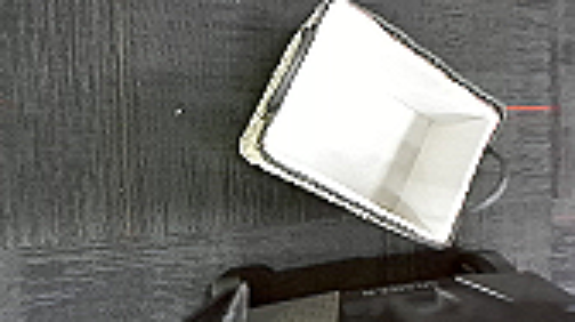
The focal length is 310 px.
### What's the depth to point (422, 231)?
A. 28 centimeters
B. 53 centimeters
B

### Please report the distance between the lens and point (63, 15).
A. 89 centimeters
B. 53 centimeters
B

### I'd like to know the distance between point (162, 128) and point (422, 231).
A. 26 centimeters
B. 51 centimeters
B

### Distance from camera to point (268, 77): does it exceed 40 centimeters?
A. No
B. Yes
B

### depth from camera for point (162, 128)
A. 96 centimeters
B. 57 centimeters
B

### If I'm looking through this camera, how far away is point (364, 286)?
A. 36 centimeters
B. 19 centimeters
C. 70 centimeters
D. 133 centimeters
C

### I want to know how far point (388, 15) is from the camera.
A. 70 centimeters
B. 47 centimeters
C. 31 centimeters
A

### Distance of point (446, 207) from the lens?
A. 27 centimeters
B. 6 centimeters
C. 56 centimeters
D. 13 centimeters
C

